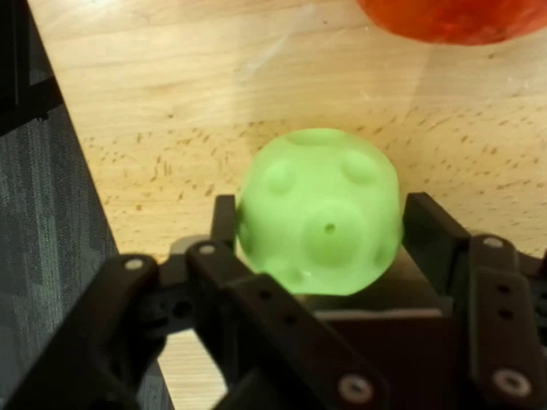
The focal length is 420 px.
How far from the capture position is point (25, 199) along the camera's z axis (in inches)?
43.32

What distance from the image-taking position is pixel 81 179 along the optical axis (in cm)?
105.0

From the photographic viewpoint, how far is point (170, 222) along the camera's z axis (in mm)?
195

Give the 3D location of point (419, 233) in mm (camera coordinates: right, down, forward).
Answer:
(50, 10, 145)

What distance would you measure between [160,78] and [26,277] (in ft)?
4.187

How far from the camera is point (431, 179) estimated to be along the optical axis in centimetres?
17.8

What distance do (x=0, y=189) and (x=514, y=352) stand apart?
50.60 inches

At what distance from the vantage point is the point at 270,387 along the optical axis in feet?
0.247

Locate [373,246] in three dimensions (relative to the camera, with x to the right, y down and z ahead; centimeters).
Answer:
(3.2, 1.3, 13.7)

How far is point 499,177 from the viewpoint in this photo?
0.177m

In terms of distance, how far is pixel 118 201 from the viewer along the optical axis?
0.196 meters

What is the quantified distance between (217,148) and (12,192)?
44.72 inches

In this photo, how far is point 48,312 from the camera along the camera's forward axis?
1.266 m

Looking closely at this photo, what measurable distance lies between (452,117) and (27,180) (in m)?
1.154

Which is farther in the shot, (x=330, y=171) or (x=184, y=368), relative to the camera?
(x=184, y=368)

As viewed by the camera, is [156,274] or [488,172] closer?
[156,274]

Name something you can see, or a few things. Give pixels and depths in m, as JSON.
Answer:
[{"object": "dimpled yellow-green fruit", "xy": [320, 211], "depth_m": 0.133}]

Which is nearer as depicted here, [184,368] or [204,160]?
[204,160]
